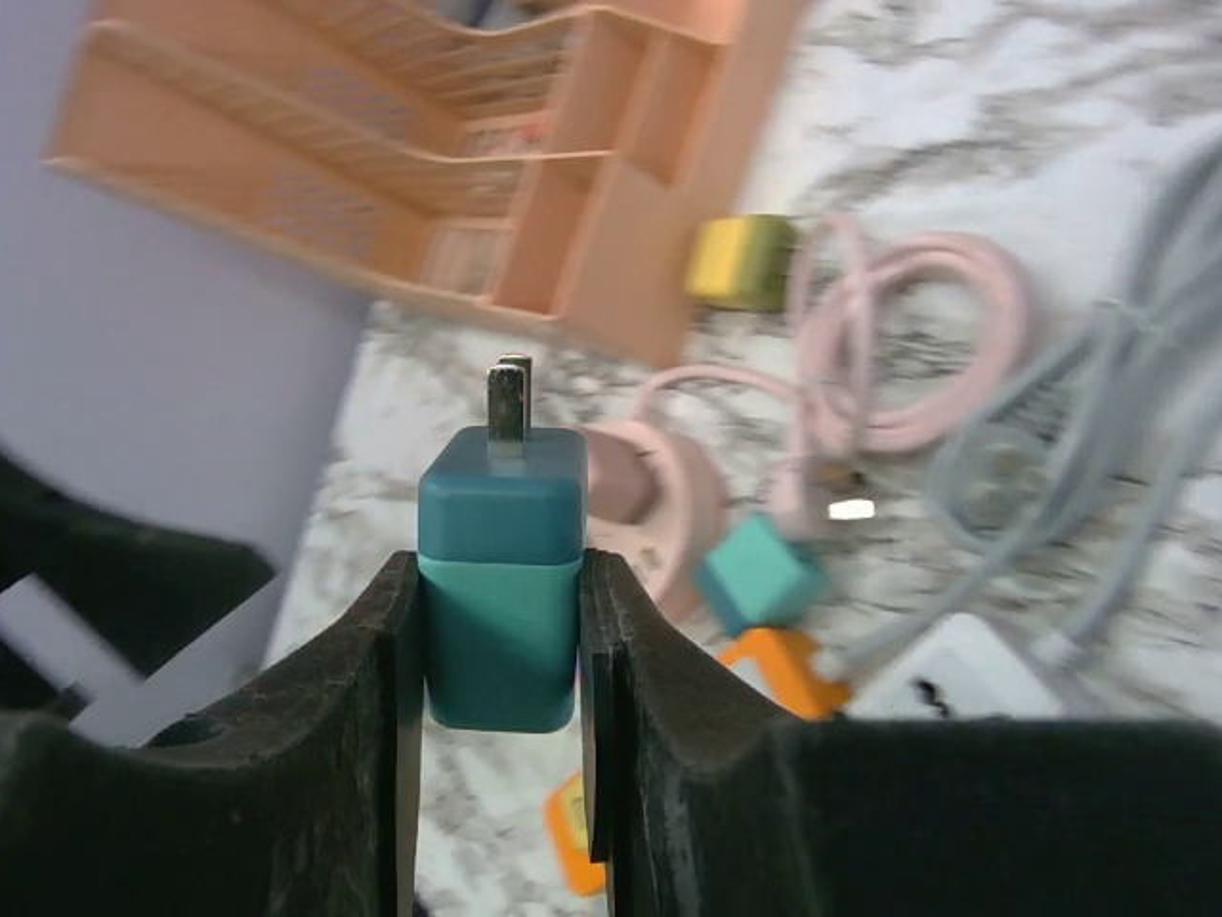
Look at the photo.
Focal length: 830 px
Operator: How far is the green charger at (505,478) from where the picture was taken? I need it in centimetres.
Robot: Roughly 12.7cm.
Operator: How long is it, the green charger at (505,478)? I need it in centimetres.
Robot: Roughly 6.0cm.
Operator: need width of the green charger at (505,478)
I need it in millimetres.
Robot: Roughly 26mm.
